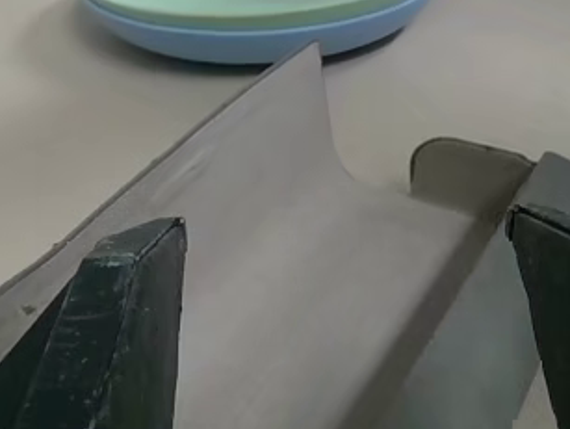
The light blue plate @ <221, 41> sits 304 mm from the camera.
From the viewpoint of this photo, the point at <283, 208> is 226 mm away.
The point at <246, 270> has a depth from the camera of 214 mm.
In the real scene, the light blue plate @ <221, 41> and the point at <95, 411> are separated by 258 mm, point to point.
